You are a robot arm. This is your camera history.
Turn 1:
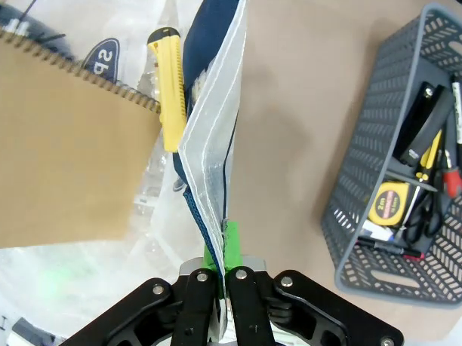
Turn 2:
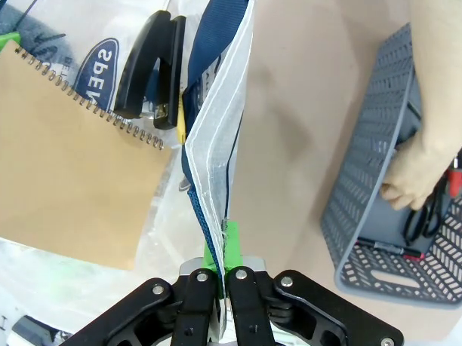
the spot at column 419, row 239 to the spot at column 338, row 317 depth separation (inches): 10.8
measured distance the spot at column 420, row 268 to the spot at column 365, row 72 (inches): 12.0
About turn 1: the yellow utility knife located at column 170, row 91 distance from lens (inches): 9.5
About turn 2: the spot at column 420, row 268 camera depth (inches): 13.0
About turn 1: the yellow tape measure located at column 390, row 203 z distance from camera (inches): 13.6
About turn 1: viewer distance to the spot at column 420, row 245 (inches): 13.8
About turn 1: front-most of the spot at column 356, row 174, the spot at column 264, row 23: spot at column 356, row 174
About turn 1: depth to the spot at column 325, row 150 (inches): 13.5
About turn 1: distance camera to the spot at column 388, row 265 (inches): 12.6
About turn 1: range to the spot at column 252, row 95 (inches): 13.2
